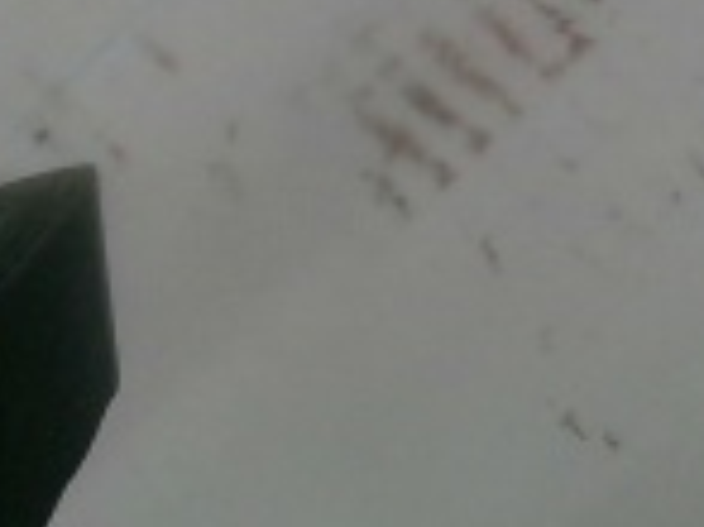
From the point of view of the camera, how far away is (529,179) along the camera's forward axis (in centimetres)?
23.7

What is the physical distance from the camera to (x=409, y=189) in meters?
0.237

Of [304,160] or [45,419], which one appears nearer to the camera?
[45,419]

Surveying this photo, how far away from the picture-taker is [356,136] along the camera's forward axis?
0.235 metres

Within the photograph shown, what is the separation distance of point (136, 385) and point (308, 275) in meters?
0.046

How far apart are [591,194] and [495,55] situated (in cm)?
3.9

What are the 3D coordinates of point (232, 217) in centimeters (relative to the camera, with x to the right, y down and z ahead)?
(-2.7, -1.1, 23.6)

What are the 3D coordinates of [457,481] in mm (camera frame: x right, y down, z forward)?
(25, 50, 244)

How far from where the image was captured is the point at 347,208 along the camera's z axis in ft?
0.777

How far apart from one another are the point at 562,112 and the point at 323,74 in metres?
0.056

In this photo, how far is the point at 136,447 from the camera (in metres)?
0.242

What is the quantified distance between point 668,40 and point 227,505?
14.7 centimetres

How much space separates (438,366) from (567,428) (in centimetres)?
3.4

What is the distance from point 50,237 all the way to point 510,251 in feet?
0.534

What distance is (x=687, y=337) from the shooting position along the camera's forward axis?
242 millimetres

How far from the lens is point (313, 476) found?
0.798 ft

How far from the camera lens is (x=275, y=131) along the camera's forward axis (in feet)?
0.769

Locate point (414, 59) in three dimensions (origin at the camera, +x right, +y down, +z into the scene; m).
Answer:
(0.014, -0.047, 0.233)

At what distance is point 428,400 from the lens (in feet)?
0.794

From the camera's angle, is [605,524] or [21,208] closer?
[21,208]
